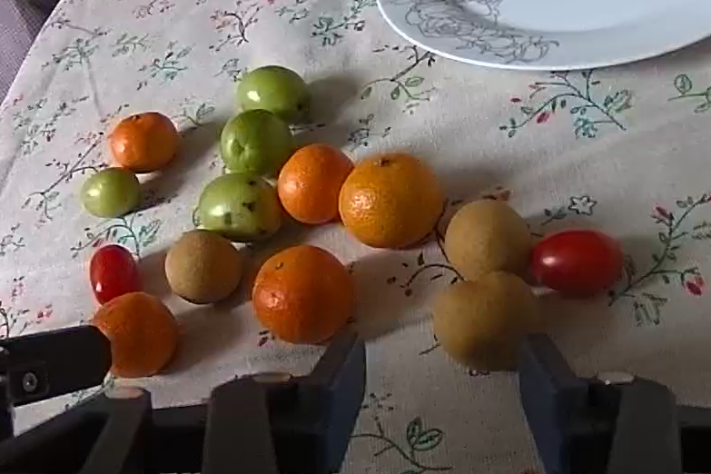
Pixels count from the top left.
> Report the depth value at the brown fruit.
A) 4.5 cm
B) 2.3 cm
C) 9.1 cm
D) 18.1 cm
D) 18.1 cm
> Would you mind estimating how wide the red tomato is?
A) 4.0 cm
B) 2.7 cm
B) 2.7 cm
